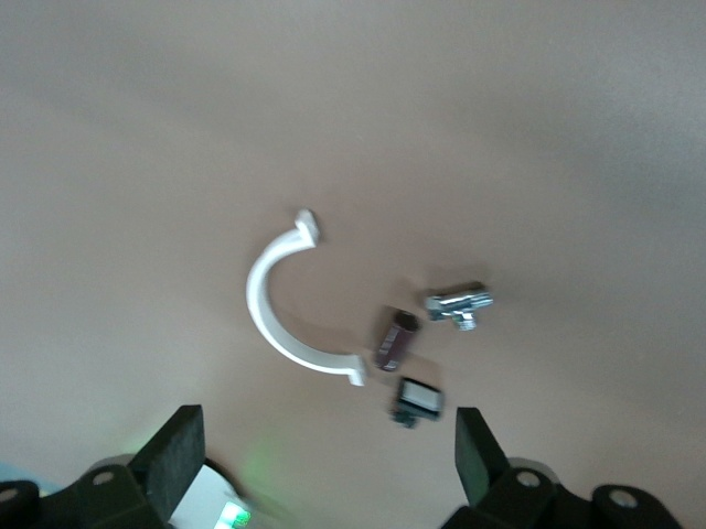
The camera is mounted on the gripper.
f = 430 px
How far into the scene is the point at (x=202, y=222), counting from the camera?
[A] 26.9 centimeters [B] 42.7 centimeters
[B] 42.7 centimeters
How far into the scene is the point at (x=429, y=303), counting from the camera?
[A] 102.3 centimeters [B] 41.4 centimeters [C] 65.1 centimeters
[B] 41.4 centimeters
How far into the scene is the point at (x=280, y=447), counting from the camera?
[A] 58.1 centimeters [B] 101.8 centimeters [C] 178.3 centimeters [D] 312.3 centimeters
[A] 58.1 centimeters
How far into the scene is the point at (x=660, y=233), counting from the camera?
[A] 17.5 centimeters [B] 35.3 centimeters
[B] 35.3 centimeters
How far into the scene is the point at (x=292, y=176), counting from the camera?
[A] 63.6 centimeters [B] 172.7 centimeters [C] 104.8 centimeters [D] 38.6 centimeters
[D] 38.6 centimeters
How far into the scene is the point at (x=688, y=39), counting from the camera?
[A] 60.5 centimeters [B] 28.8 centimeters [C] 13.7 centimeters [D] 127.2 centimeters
[B] 28.8 centimeters
